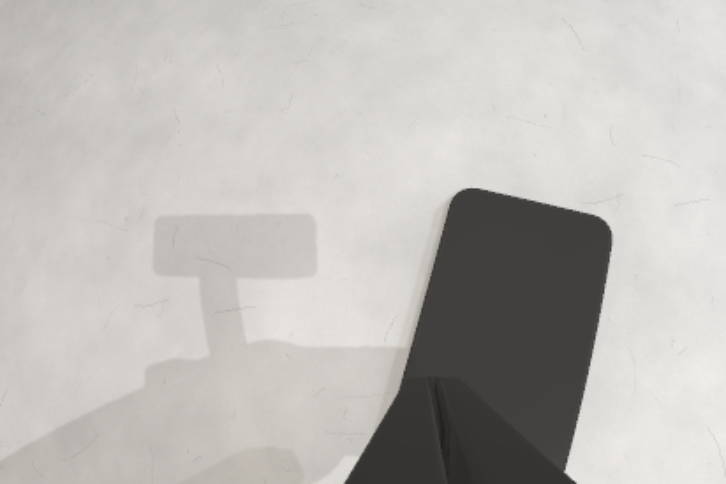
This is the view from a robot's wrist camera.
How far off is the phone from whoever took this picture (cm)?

22.4 cm from the camera.

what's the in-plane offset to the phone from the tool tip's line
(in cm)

The offset is 3.8 cm right and 1.8 cm up.

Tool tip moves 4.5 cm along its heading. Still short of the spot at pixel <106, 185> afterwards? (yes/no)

yes

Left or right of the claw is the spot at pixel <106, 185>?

Easy: left.

